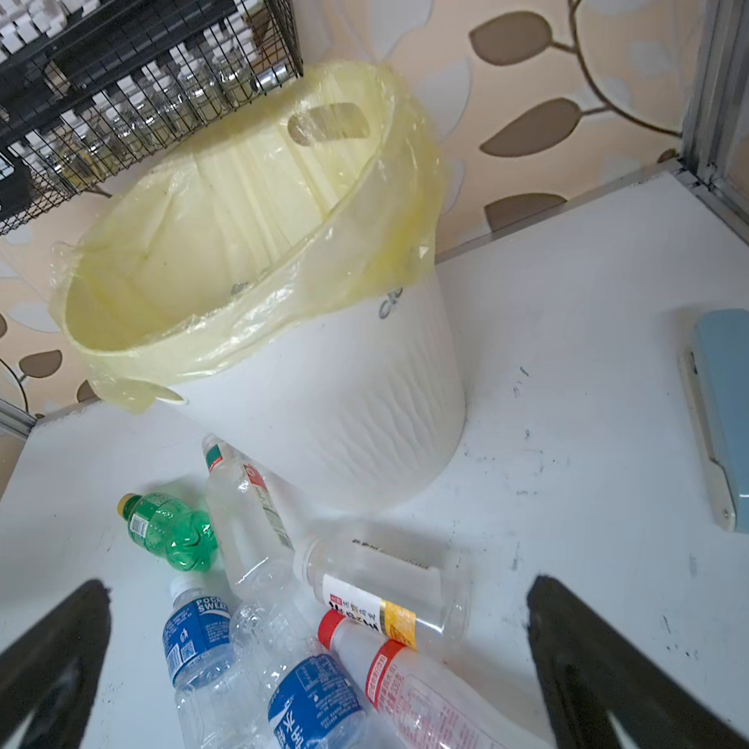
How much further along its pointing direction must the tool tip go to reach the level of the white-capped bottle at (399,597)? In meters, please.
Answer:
0.150
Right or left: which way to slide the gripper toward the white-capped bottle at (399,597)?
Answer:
right
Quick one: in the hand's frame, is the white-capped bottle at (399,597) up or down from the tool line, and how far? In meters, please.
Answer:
down 0.208
